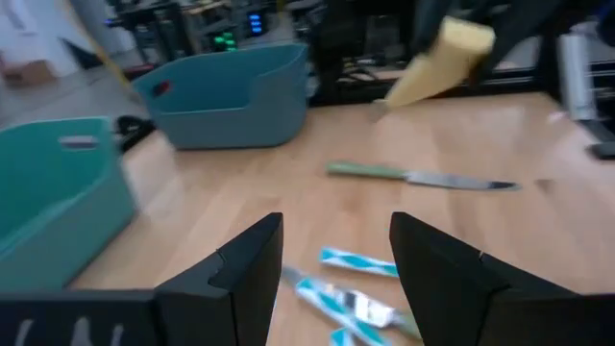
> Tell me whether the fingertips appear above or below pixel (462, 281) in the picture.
Above.
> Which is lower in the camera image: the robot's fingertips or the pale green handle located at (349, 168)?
The robot's fingertips.
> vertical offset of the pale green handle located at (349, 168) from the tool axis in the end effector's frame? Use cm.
Down: 8 cm.
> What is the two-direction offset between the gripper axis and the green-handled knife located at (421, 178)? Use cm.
Right: 13 cm and down: 8 cm.
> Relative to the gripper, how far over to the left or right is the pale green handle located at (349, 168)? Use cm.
Right: 4 cm.
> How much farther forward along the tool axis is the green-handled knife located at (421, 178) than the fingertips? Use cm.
Roughly 26 cm.
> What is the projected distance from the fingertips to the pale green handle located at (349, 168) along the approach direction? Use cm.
Roughly 29 cm.
